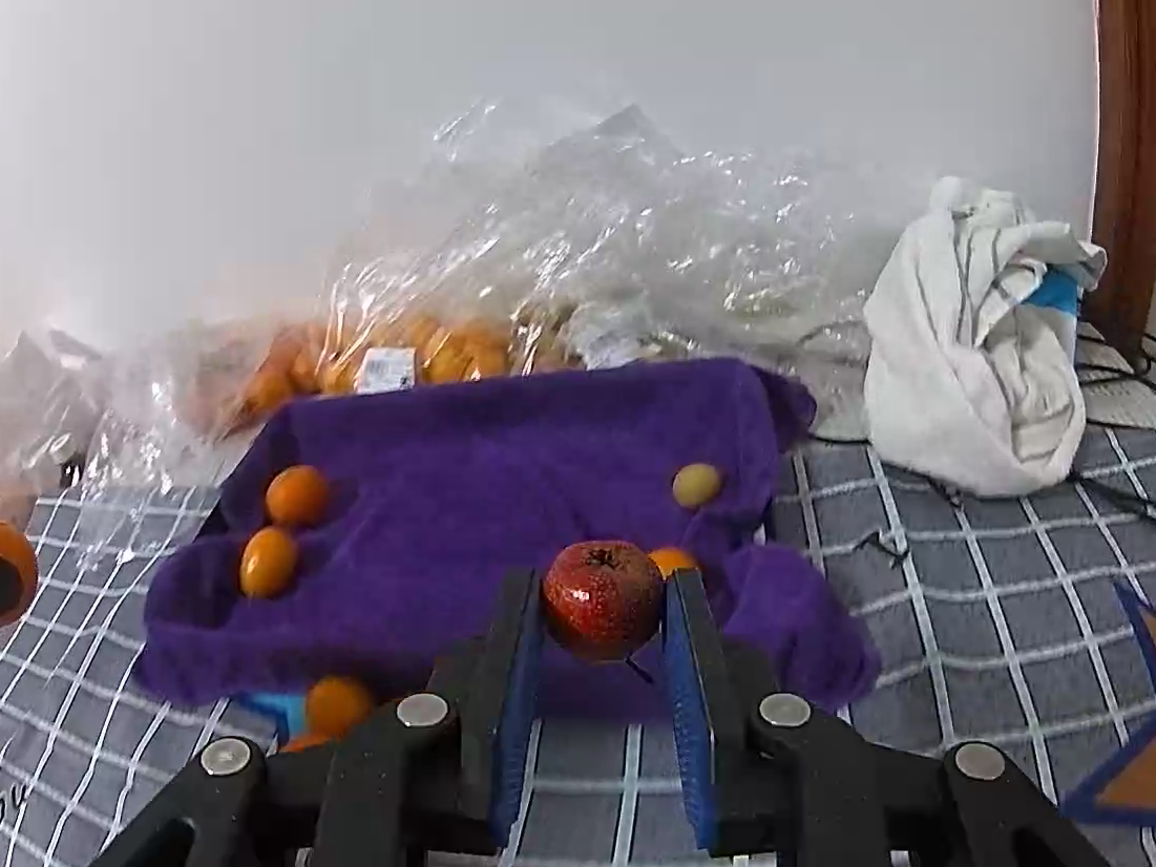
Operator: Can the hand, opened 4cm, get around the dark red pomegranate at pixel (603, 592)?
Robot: yes
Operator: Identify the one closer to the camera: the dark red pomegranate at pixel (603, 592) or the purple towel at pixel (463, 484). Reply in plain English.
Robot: Weighing the dark red pomegranate at pixel (603, 592) against the purple towel at pixel (463, 484) for camera distance, the nearer is the dark red pomegranate.
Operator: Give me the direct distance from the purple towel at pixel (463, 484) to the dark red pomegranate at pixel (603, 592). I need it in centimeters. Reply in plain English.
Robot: Measured point to point, the purple towel at pixel (463, 484) and the dark red pomegranate at pixel (603, 592) are 28.7cm apart.
